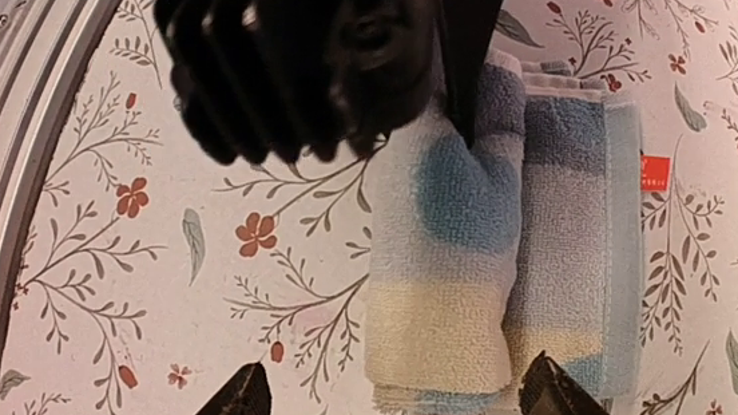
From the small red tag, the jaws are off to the left as seen in the photo.
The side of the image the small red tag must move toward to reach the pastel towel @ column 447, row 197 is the left.
